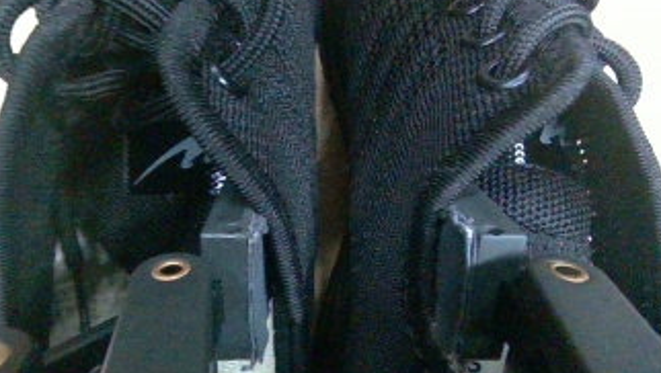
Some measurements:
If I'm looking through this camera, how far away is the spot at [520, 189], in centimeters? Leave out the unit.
10.1

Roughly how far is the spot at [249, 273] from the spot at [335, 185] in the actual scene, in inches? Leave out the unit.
4.4

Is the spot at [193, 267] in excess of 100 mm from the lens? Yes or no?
No

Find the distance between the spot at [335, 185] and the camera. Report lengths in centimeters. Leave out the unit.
18.7

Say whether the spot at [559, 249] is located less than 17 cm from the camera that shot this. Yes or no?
Yes

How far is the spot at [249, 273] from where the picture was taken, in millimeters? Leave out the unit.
77

